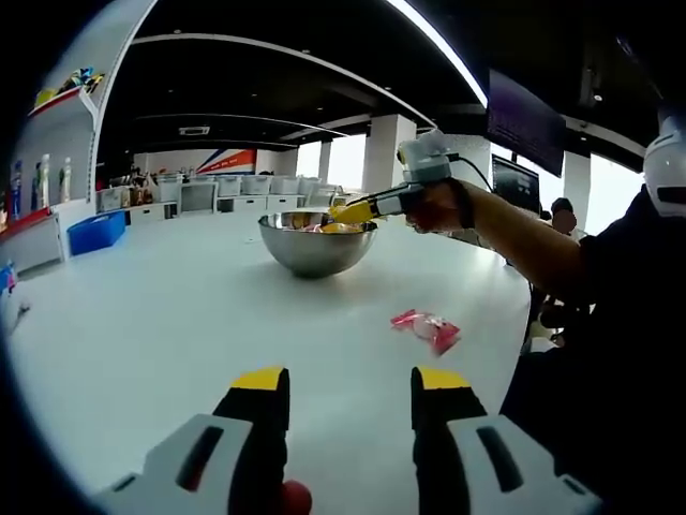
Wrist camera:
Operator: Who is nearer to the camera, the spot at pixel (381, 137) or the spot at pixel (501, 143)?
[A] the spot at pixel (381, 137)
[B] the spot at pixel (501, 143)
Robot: [B]
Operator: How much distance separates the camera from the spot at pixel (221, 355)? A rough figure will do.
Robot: 0.2 m
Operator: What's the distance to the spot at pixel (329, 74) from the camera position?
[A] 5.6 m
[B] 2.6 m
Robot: [B]
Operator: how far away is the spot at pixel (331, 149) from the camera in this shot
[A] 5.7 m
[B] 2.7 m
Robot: [A]
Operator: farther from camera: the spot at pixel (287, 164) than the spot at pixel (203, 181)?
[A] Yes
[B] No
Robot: [A]
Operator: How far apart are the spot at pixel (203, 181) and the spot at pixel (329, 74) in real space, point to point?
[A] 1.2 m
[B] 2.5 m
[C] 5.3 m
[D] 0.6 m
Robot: [B]
